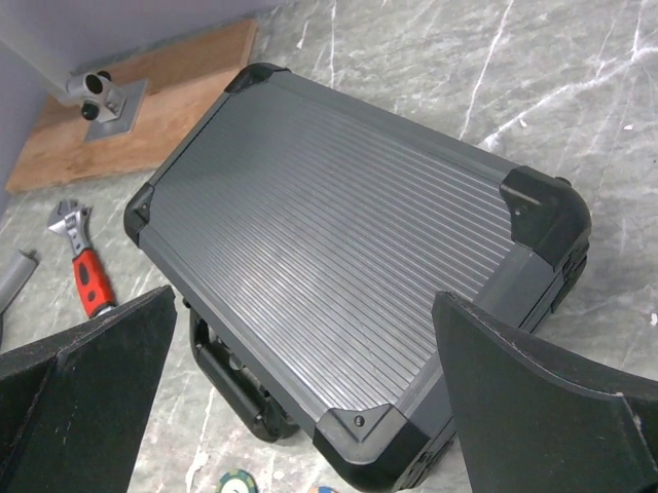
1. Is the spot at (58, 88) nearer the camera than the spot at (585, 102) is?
no
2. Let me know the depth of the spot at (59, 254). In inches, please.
23.4
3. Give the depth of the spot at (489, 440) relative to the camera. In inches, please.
4.0
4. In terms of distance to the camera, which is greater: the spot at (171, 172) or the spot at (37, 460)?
spot at (171, 172)
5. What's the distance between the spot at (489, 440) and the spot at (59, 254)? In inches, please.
25.1
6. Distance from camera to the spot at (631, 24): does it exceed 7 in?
yes
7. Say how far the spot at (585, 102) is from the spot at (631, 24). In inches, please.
3.4
